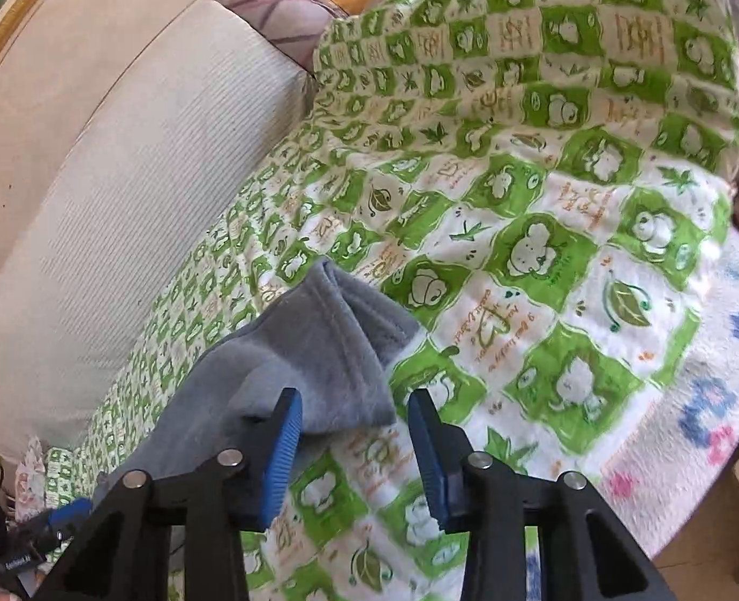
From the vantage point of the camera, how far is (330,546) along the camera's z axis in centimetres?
12.3

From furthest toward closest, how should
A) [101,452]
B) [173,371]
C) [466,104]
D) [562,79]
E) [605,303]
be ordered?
1. [101,452]
2. [173,371]
3. [466,104]
4. [562,79]
5. [605,303]

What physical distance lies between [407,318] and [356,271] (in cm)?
6.1

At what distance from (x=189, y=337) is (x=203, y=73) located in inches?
18.20

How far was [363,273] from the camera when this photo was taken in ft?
0.673

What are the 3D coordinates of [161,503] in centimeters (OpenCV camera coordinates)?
(-5.0, 4.9, 5.6)

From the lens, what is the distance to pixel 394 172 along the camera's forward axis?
22.8 centimetres

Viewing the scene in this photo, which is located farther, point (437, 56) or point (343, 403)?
point (437, 56)

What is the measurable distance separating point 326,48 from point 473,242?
410 mm

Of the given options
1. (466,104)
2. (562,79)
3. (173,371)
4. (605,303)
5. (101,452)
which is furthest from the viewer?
(101,452)

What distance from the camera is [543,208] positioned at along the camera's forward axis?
13.5cm

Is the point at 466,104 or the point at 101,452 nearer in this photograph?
the point at 466,104

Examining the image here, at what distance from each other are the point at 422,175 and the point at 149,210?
20.71 inches

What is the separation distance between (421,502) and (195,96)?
2.094 ft

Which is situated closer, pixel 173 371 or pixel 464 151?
pixel 464 151

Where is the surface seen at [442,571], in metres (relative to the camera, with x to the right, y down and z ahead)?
(0.030, 0.104, 0.094)

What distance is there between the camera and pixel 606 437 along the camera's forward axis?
8.8 centimetres

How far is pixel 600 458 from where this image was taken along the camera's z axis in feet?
0.280

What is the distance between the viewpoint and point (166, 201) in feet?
1.629

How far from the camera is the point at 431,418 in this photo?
0.096m

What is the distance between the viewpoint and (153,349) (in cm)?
40.3

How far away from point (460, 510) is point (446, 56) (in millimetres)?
309

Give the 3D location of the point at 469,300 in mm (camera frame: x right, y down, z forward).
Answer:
(46, 0, 147)
